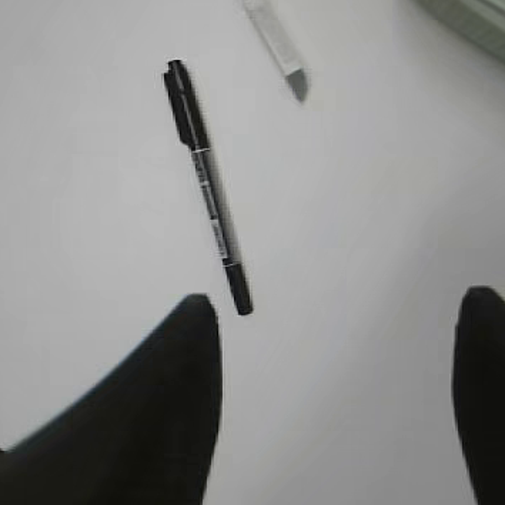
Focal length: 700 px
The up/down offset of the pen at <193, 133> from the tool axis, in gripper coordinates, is 45 mm down.
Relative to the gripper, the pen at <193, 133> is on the left.
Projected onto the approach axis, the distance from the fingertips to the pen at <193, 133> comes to 246 mm.
